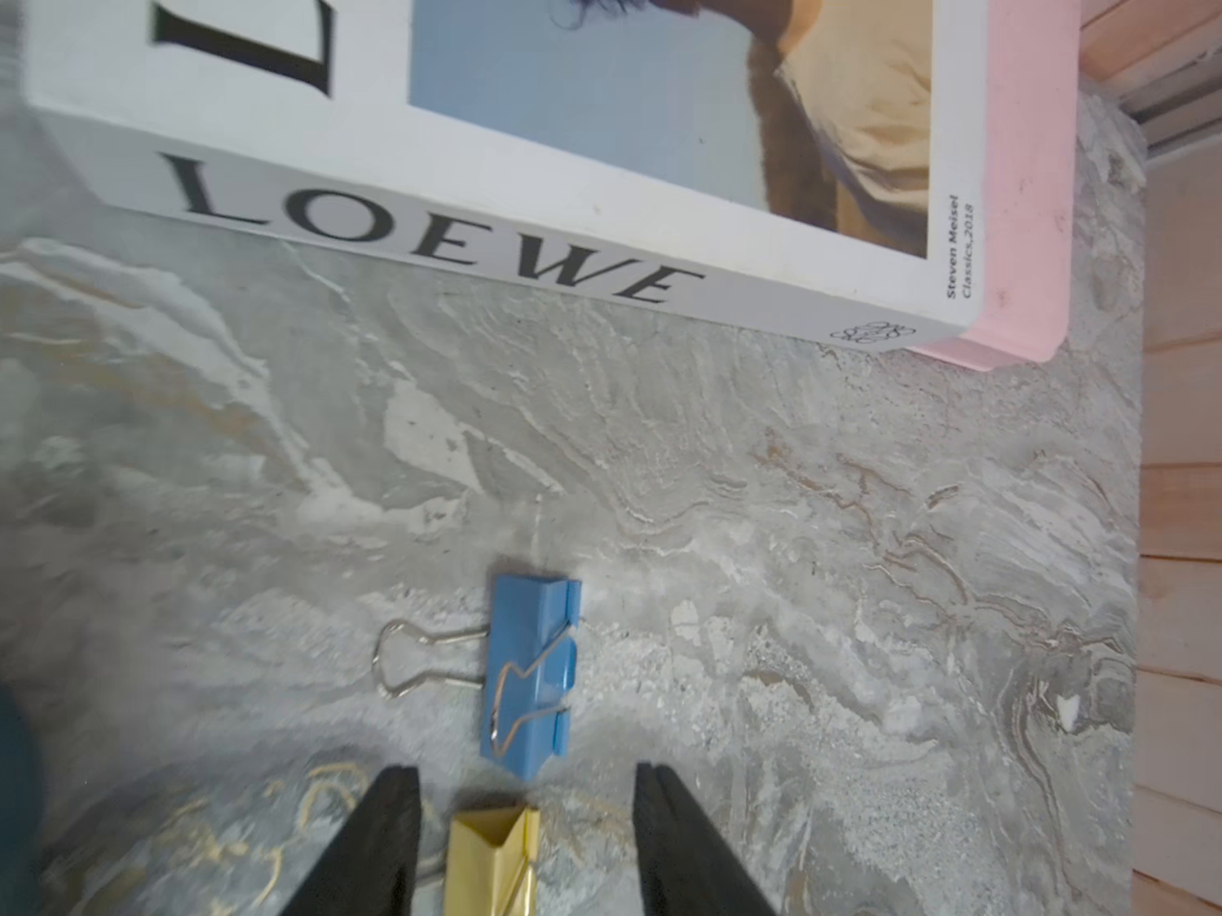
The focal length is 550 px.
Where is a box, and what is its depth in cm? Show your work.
Location: (723, 160)
Opposite edges: (80, 174), (982, 174)
Size in the image = 982 − 80 = 902 px
Real size ≈ 27.8 cm
Distance from the camera = focal length × real size / size in the image = 550 × 27.8 / 902 = 17.0 cm
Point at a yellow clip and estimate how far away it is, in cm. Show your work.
Location: (495, 840)
Opposite edges: (445, 890), (535, 895)
Size in the image = √((535 − 445)² + (895 − 890)²) = 90 px
Real size ≈ 2.7 cm
Distance from the camera = focal length × real size / size in the image = 550 × 2.7 / 90 = 16.5 cm
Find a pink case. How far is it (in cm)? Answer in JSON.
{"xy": [1033, 116], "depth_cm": 23.0}
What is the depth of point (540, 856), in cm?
17.8
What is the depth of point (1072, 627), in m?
0.293
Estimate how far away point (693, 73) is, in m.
0.154
